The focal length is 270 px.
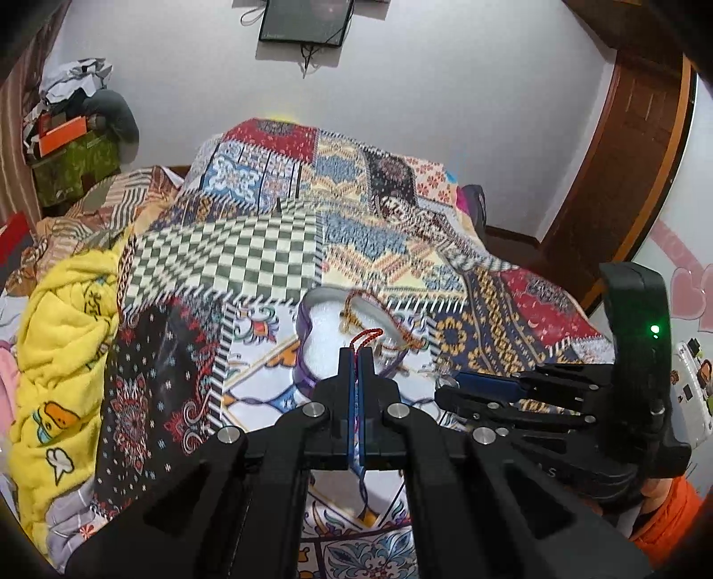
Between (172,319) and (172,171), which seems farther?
(172,171)

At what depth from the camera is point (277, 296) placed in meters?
0.263

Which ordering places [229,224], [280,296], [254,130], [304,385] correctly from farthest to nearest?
1. [254,130]
2. [229,224]
3. [280,296]
4. [304,385]

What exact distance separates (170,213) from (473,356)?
528mm

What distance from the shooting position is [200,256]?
0.861 feet

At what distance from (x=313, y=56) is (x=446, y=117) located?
801 millimetres

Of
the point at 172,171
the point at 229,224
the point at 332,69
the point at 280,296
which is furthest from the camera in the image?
the point at 332,69

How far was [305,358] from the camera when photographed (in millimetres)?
201

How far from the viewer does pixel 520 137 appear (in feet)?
4.506

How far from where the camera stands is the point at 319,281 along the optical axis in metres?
0.284

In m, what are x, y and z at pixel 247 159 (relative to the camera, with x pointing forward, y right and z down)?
(0.539, -0.250, -0.292)

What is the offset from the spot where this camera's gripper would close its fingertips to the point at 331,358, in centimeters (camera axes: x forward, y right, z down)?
(7.6, -2.0, 2.0)

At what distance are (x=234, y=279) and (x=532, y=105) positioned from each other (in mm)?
1953

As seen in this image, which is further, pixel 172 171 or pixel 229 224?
pixel 172 171

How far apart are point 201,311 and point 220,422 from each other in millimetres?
107

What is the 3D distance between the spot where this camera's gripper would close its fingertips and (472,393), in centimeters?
8.9

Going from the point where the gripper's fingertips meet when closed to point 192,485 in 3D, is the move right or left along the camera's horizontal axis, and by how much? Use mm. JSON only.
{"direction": "left", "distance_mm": 41}

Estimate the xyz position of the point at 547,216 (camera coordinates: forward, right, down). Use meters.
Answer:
(1.848, 1.604, -0.601)

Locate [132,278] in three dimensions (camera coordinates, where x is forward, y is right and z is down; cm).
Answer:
(24.7, -27.2, -1.1)

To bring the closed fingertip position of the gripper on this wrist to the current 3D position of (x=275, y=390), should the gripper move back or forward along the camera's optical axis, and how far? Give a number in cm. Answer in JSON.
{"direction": "forward", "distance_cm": 6.1}

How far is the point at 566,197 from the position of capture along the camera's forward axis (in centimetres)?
163.1

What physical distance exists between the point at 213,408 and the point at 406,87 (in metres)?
1.548

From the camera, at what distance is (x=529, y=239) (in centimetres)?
201.5

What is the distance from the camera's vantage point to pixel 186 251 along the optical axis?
282 mm

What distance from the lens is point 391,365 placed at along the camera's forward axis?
207 millimetres

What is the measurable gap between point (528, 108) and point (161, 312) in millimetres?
2013

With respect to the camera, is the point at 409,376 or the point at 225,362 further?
the point at 409,376
